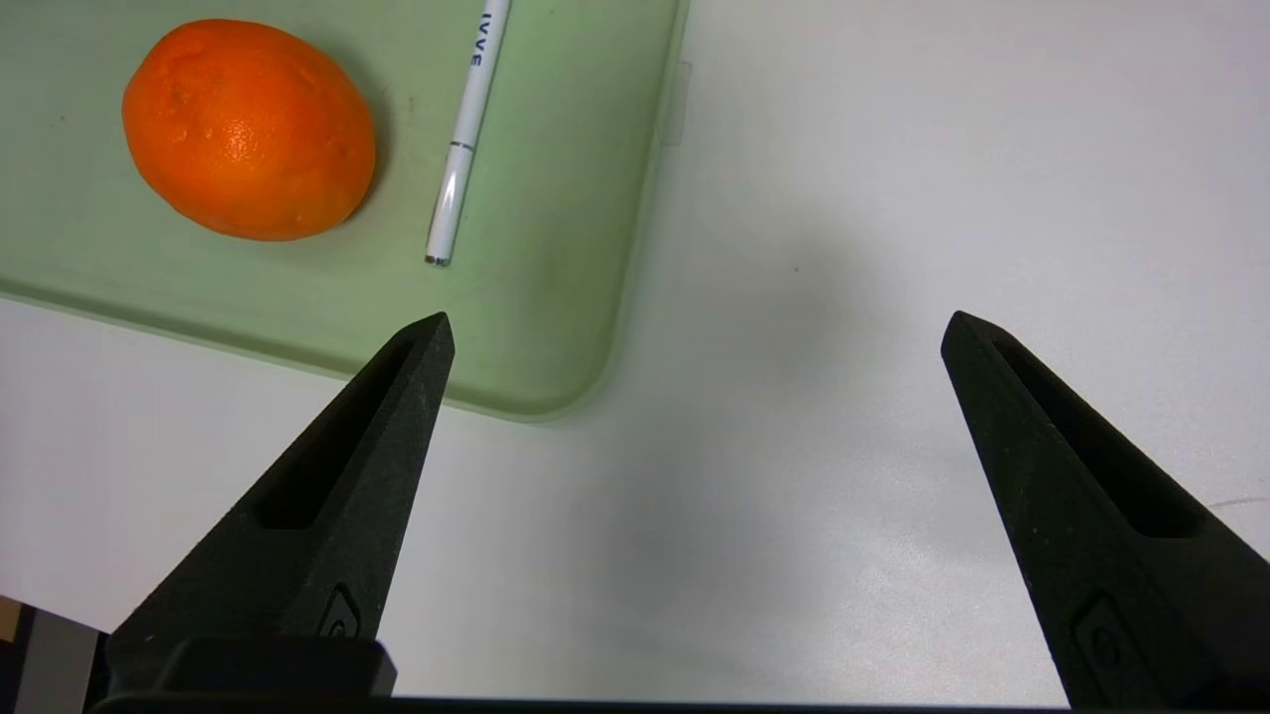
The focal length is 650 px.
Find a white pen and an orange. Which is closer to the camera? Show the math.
White pen: at (460, 155), depth ≈ 24.6 cm
Orange: at (249, 130), depth ≈ 19.9 cm
Comparison: 19.9 < 24.6
Answer: orange
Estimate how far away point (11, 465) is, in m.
0.306
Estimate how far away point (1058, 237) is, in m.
0.210
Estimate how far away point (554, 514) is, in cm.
24.6
